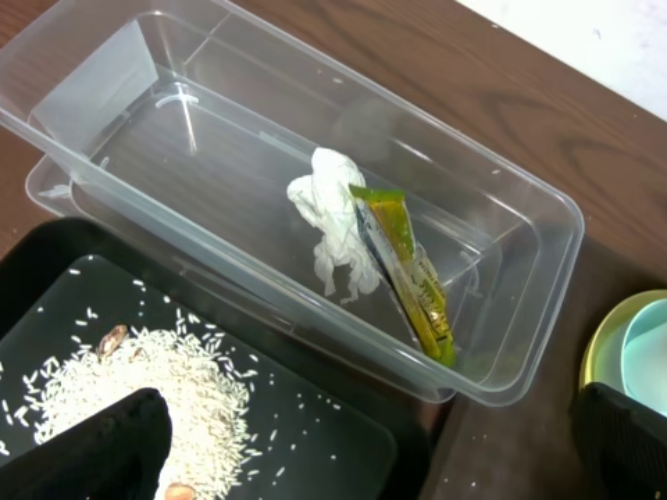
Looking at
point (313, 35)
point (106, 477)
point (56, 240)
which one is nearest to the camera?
point (106, 477)

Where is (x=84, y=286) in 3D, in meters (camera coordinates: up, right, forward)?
(-0.024, -0.162, 0.305)

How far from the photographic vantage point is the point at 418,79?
41.4 cm

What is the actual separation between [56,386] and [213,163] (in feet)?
0.591

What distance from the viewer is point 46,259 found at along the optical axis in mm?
297

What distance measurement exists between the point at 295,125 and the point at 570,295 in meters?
0.258

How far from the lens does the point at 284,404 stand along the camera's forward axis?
0.294 metres

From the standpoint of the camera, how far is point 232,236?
331 mm

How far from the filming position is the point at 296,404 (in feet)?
0.967

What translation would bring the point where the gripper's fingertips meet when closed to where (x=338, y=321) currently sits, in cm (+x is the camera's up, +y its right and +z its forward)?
(-0.1, -0.4, 12.7)

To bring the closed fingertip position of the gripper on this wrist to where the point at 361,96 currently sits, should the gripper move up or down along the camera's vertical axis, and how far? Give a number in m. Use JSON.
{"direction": "up", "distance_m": 0.128}

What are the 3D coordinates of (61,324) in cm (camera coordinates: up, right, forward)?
(-4.7, -17.0, 29.5)

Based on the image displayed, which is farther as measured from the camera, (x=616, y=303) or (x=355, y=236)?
(x=616, y=303)

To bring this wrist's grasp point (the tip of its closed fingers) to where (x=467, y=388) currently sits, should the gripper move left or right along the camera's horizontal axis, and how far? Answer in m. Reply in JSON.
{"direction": "right", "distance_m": 0.059}

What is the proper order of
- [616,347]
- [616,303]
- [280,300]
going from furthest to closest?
[616,303] → [616,347] → [280,300]

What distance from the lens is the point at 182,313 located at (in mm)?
306

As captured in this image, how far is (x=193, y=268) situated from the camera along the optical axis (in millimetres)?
315

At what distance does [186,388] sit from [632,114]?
481mm

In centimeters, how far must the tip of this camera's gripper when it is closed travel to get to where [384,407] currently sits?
21.4

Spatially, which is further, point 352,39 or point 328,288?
point 352,39

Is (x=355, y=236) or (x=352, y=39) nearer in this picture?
(x=355, y=236)

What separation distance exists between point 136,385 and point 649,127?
1.679 ft

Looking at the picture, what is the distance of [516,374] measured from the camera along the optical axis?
8.57 inches

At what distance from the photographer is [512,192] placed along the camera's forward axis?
0.901 feet

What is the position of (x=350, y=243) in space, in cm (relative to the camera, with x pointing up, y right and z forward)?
(0.4, 1.2, 30.4)

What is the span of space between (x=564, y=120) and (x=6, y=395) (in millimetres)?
489

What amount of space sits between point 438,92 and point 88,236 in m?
0.310
